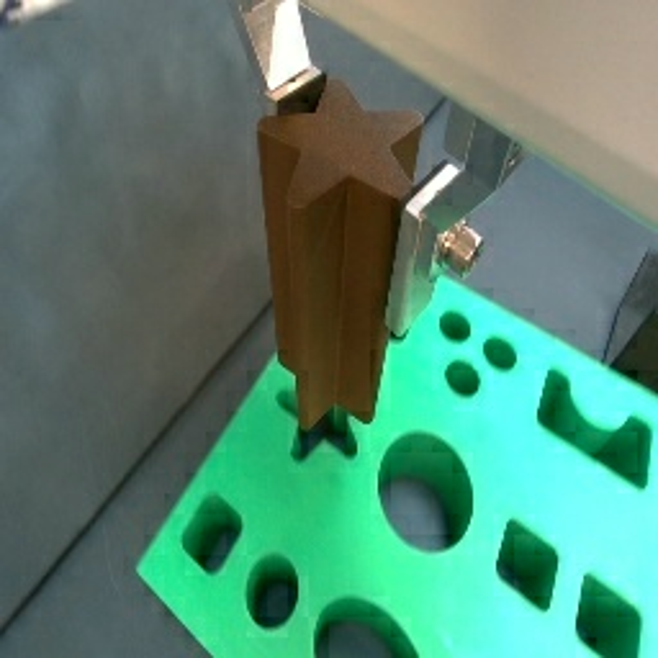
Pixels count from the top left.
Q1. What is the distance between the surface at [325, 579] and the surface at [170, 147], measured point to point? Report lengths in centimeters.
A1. approx. 24.5 cm

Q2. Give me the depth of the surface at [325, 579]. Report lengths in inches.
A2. approx. 8.0 in

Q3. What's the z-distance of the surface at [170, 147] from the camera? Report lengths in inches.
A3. approx. 11.6 in

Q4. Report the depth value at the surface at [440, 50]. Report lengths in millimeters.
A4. approx. 72 mm

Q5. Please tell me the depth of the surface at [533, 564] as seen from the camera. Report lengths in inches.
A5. approx. 8.8 in

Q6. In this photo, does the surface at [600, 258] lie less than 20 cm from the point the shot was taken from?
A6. nope

